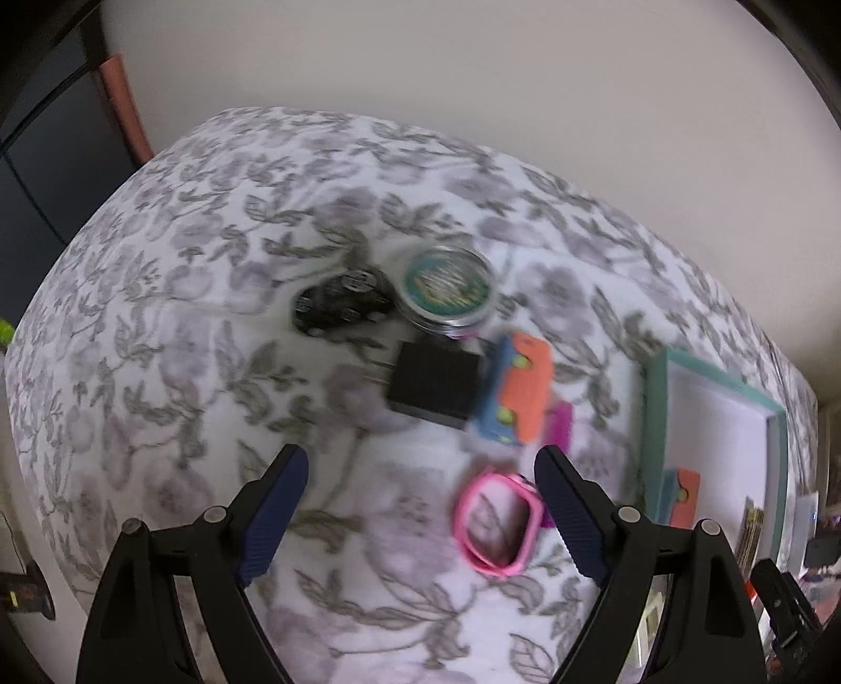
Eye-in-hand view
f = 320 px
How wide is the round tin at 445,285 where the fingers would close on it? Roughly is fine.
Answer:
6 centimeters
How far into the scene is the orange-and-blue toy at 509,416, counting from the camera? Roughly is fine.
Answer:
18 centimeters
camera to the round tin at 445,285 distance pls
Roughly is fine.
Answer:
21 centimeters
